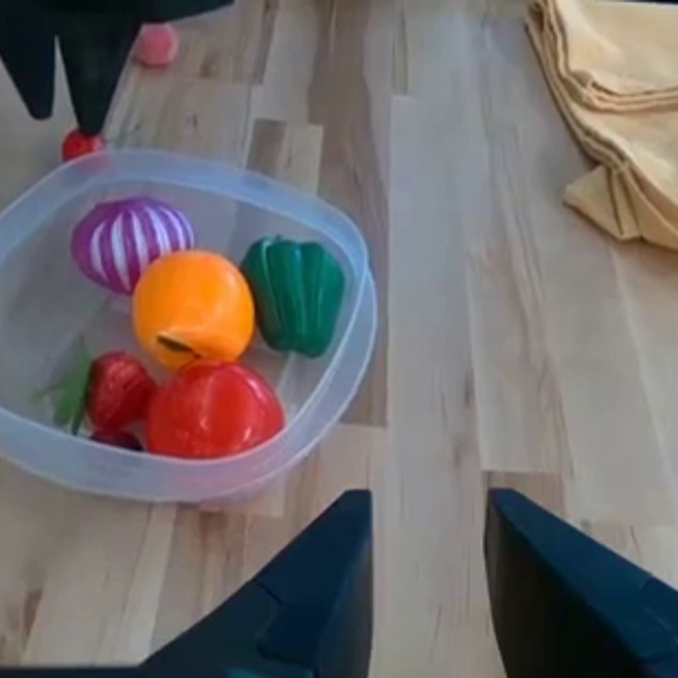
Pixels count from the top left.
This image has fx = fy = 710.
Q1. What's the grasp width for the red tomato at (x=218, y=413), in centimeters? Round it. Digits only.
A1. 5

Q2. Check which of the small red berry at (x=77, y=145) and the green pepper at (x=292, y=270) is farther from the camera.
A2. small red berry

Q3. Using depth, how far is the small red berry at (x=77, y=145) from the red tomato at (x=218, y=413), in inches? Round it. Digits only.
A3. 9

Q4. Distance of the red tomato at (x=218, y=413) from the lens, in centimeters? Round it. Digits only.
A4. 28

